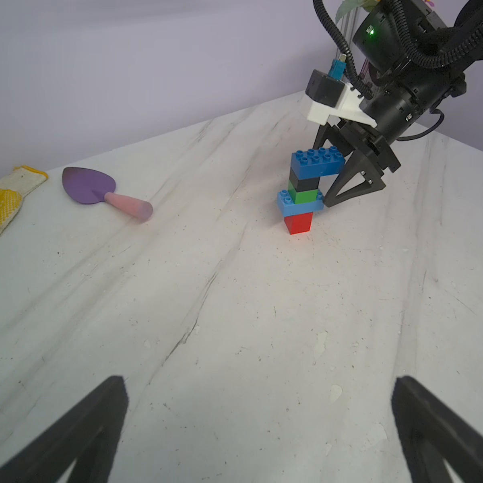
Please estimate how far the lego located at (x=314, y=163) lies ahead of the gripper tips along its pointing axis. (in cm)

Approx. 29.5 cm.

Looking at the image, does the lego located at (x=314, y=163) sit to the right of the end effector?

Yes

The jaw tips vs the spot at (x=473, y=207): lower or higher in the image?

Lower.

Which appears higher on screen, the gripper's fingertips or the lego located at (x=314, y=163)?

The lego located at (x=314, y=163).

